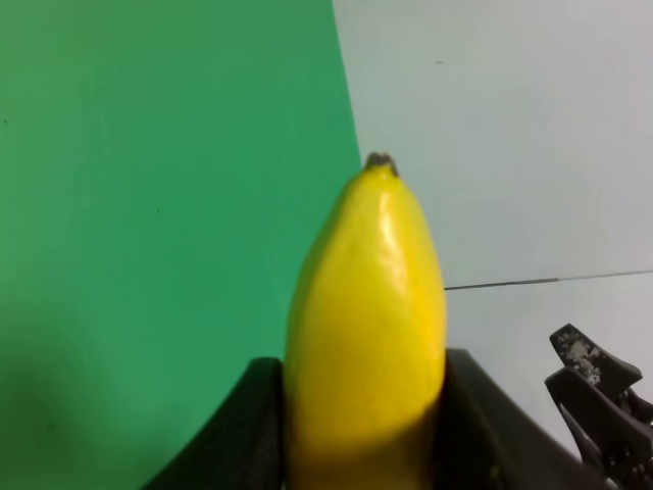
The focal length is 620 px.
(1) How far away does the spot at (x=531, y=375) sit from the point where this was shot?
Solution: The camera sees the spot at (x=531, y=375) at a depth of 0.712 meters.
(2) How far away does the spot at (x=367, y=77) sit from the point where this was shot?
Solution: The camera sees the spot at (x=367, y=77) at a depth of 0.685 meters.
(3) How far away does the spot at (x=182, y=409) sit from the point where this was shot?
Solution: The camera sees the spot at (x=182, y=409) at a depth of 0.378 meters.
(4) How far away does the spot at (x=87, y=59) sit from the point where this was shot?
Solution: The camera sees the spot at (x=87, y=59) at a depth of 0.348 meters.
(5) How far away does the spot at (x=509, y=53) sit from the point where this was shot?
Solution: The camera sees the spot at (x=509, y=53) at a depth of 0.631 meters.
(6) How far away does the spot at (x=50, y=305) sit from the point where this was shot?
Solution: The camera sees the spot at (x=50, y=305) at a depth of 0.305 meters.
